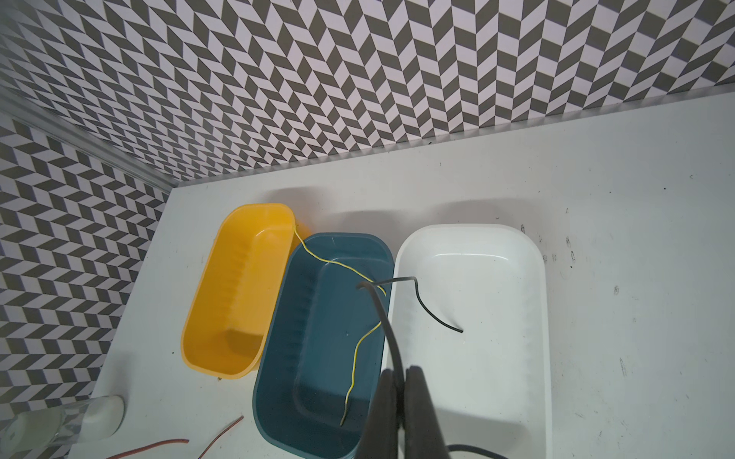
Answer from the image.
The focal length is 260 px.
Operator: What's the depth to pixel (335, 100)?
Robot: About 41.0 centimeters from the camera.
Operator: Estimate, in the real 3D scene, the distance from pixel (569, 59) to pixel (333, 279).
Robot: The distance is about 42.8 centimeters.
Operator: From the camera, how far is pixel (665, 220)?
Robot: About 29.5 centimeters.
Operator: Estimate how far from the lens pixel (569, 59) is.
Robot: It's roughly 32.3 centimeters from the lens.
